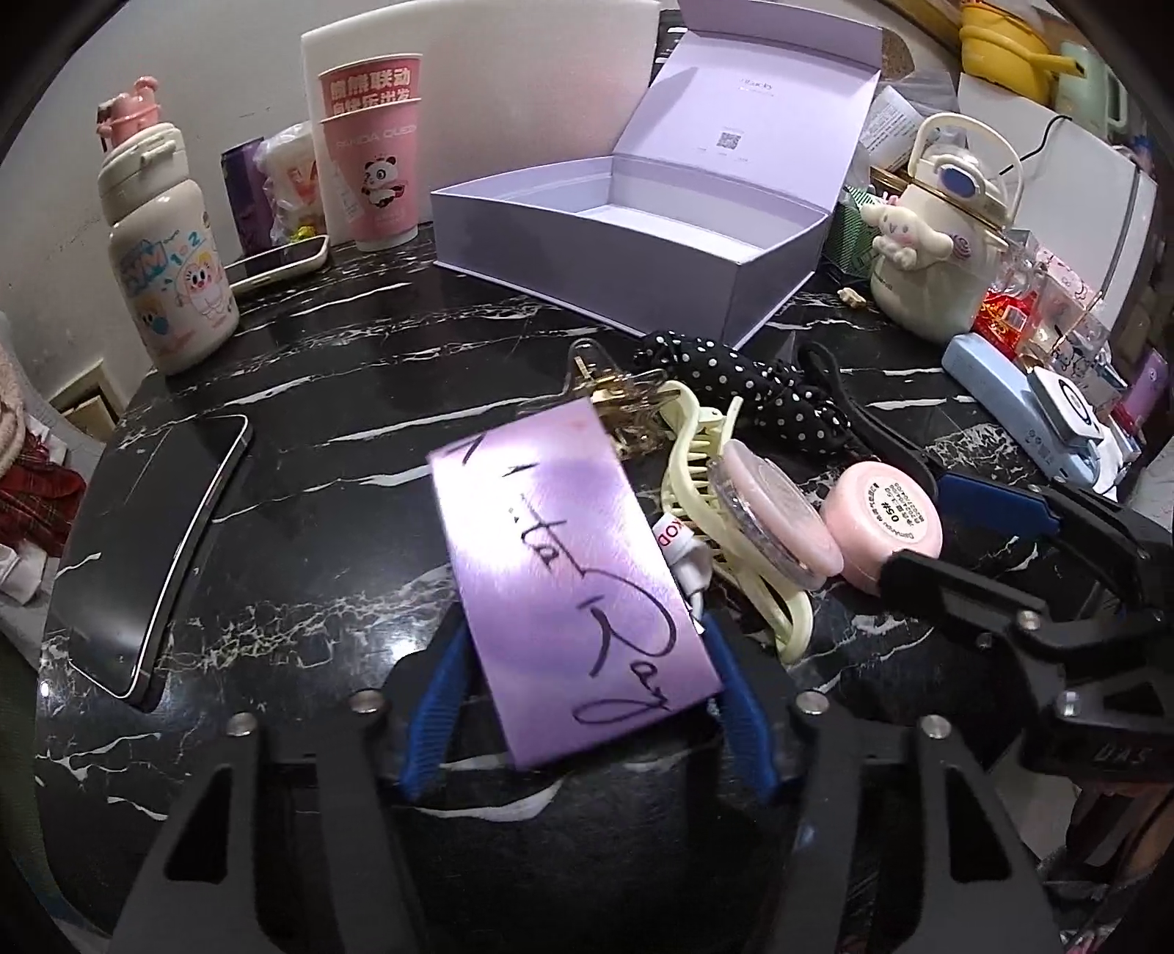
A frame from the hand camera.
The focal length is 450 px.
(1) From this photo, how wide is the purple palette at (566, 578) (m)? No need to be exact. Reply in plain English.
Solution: The true width of the purple palette at (566, 578) is 0.05 meters.
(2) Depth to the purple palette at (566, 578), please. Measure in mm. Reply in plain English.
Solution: Looking through the camera, the purple palette at (566, 578) is about 103 millimeters away.
